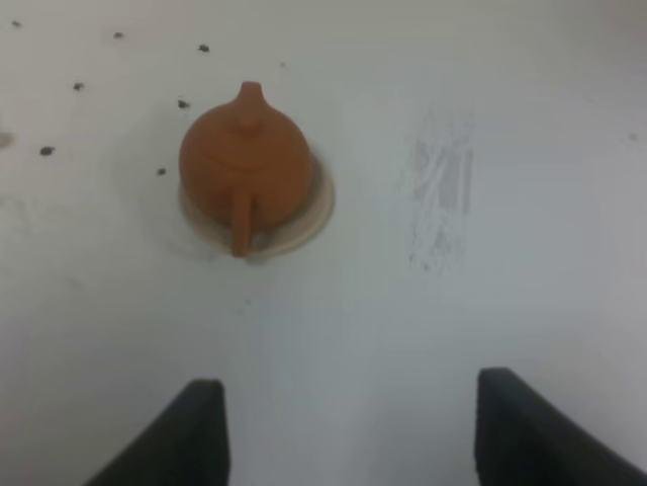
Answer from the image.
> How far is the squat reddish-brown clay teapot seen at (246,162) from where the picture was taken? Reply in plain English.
The squat reddish-brown clay teapot seen at (246,162) lies at roughly 38.0 centimeters from the camera.
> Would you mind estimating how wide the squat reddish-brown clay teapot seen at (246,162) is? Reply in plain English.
The squat reddish-brown clay teapot seen at (246,162) measures 8.5 centimeters across.
